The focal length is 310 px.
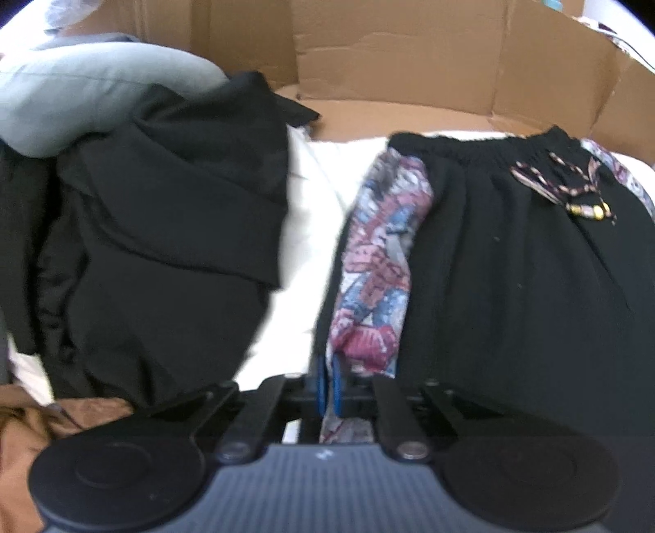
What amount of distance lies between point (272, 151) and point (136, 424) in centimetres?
18.4

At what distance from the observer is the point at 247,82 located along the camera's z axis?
0.579ft

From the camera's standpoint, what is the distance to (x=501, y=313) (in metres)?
0.171

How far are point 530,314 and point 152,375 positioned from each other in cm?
24.7

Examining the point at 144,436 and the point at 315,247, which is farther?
the point at 315,247

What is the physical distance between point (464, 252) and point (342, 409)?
0.147 metres

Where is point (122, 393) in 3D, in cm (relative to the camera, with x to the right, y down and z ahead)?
(-12.6, 6.8, 15.3)

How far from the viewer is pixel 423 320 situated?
0.172 m

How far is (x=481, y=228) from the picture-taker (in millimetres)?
201

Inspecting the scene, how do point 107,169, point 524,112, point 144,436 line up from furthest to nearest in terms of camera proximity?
point 524,112 → point 107,169 → point 144,436

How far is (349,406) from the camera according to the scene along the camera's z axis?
0.097m

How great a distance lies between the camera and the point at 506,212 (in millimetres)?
203

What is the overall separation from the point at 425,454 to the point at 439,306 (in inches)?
5.19

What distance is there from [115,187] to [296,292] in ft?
0.453

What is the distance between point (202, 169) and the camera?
16.6 centimetres

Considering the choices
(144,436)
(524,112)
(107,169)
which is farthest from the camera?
(524,112)

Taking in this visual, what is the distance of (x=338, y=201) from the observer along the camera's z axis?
0.219 metres

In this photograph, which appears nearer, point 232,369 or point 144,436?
point 144,436

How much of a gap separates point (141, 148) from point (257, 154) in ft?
0.260

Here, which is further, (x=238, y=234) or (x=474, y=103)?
(x=474, y=103)

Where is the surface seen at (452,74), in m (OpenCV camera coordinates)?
(0.177, -0.286, 0.312)

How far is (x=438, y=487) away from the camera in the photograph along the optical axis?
4.5cm

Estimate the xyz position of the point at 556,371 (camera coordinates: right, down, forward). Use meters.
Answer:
(0.154, 0.056, 0.149)
